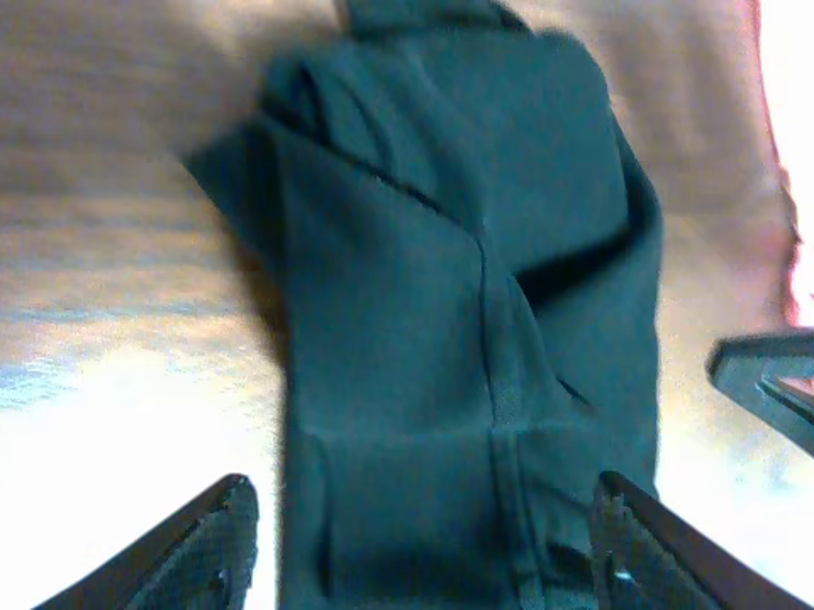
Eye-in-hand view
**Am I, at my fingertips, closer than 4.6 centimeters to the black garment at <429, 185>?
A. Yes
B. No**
B.

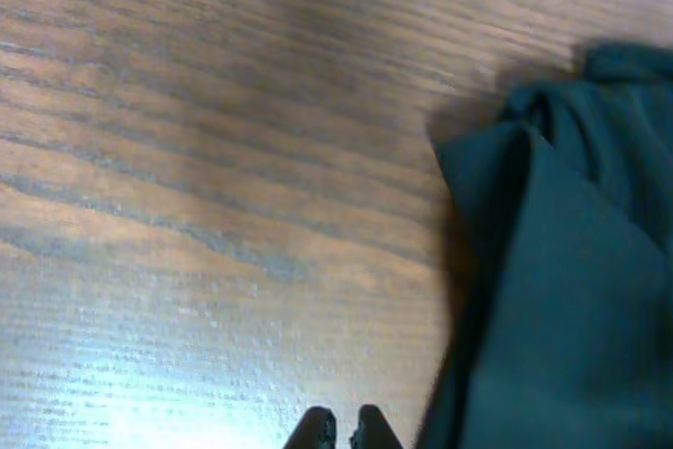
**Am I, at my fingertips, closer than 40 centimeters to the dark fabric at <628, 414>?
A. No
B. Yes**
B.

